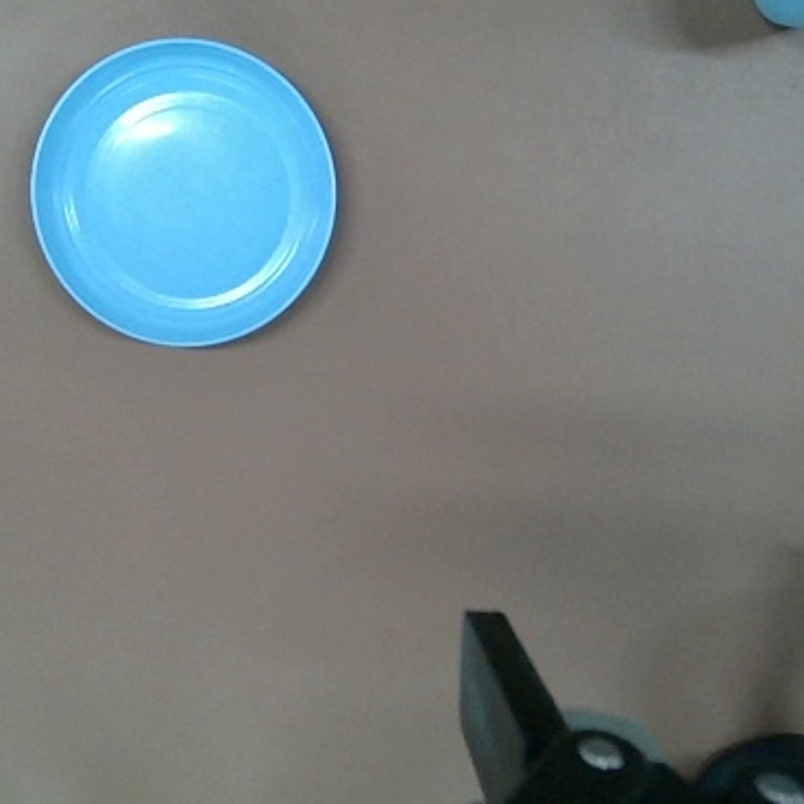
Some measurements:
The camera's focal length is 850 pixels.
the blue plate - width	19.8 cm.
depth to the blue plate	56.0 cm.
